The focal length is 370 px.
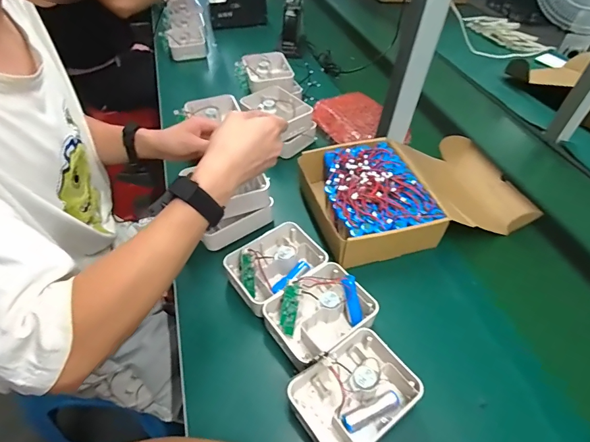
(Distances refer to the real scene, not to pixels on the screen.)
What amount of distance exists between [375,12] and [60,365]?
5.371 ft

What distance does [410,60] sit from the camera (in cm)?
57.7

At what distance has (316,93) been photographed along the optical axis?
0.93 metres

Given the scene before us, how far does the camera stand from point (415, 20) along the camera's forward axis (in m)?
0.54

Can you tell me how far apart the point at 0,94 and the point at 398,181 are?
20.58 inches

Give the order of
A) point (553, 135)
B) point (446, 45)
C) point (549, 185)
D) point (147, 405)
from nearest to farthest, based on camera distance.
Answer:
1. point (147, 405)
2. point (553, 135)
3. point (549, 185)
4. point (446, 45)

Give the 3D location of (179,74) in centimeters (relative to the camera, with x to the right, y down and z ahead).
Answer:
(-34.1, -43.2, 109.2)

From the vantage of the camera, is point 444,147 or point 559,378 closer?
point 559,378

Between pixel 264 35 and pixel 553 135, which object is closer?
pixel 553 135

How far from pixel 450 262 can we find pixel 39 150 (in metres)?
0.59

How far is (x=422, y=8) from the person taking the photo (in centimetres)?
52.3

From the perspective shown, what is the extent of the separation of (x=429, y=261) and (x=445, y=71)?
1.06 meters

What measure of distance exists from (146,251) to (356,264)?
0.32 m

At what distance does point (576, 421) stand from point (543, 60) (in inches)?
44.52

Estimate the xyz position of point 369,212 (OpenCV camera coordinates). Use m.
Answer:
(0.111, -0.013, 0.556)

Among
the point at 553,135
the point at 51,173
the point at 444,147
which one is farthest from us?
the point at 553,135

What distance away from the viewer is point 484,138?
1.27m

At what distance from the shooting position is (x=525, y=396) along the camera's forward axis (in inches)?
17.61

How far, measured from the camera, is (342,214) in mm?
557

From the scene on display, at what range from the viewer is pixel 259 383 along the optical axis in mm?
480

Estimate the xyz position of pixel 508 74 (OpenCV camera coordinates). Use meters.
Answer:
(0.587, -0.403, 1.019)

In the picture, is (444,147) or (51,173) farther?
(444,147)

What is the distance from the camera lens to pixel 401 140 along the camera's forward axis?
68.1 cm
